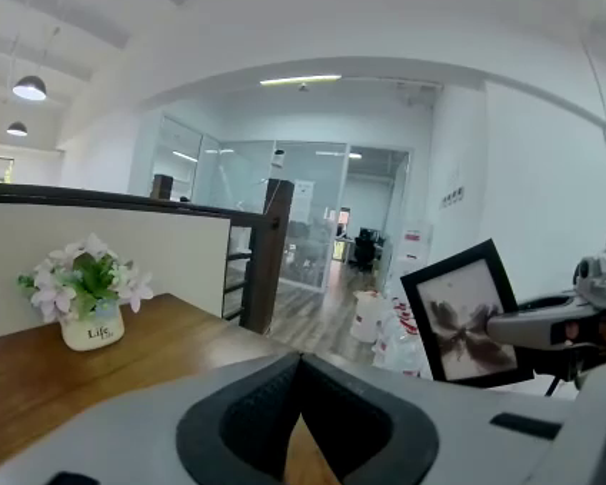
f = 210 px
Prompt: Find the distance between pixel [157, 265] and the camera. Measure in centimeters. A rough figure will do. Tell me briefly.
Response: Pixel [157, 265] sits about 55 cm away.

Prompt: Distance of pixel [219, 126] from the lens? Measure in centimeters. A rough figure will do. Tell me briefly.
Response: Somewhere near 370 cm.

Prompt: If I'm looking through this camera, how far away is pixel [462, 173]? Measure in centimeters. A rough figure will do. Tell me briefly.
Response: That's 138 cm.

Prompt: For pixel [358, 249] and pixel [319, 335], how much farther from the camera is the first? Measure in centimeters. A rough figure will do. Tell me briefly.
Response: Roughly 203 cm farther from the camera.

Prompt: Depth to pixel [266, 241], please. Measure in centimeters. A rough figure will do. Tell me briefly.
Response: 141 cm from the camera.

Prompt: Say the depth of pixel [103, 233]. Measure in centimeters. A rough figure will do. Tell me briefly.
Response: Close to 38 cm.

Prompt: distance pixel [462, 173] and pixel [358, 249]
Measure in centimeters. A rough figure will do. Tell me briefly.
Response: I get 267 cm.

